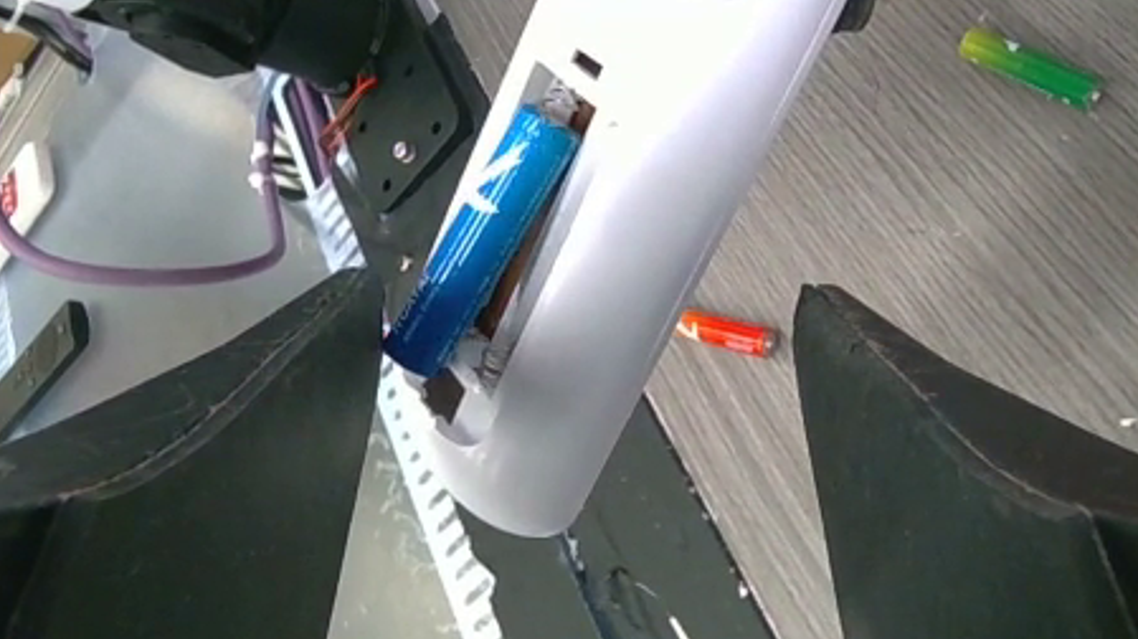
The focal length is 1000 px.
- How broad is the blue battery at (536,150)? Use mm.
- It's about 10 millimeters across.
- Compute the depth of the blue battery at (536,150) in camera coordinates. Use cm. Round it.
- The depth is 14 centimeters.
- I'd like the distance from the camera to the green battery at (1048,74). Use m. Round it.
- 0.29 meters or so.
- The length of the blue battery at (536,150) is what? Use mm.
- It's about 43 millimeters long.
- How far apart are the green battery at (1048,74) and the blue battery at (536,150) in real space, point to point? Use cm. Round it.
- 20 centimeters or so.
